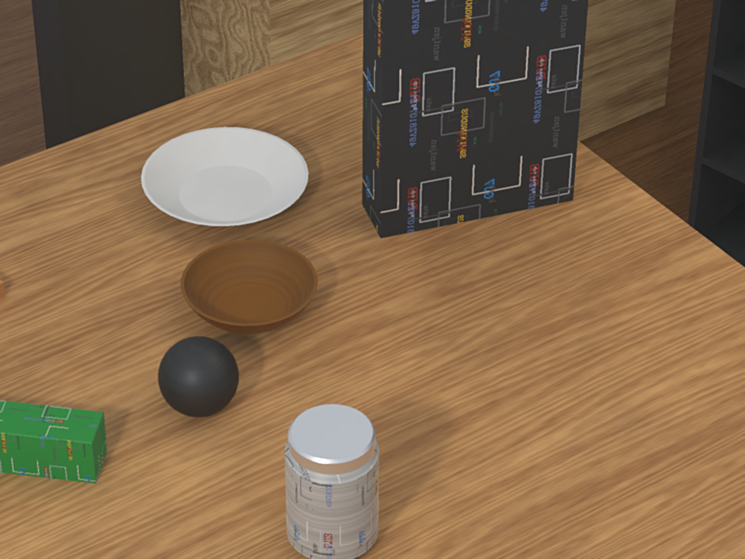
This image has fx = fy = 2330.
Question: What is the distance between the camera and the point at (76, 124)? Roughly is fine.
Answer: 3.4 m

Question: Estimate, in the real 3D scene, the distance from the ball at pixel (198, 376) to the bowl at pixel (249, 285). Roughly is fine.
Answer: 0.2 m

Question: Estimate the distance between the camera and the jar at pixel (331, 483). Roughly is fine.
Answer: 1.7 m

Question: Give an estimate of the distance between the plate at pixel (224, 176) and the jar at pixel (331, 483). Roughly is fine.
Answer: 0.5 m

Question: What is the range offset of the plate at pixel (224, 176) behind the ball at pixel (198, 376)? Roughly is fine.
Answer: 0.3 m

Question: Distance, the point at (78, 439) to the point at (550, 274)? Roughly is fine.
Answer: 0.5 m

